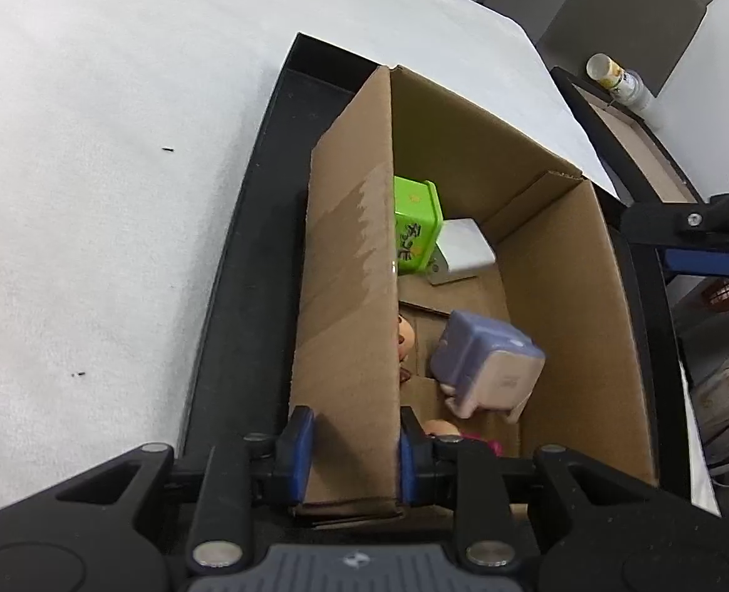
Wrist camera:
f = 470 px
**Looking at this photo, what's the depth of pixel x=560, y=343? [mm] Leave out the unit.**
254

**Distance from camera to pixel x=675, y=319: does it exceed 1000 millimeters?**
No.

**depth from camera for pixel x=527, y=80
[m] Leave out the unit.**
0.567

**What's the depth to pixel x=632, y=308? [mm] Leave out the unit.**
417

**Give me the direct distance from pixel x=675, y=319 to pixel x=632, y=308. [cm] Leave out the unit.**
44.7

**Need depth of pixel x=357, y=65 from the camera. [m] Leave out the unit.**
0.328

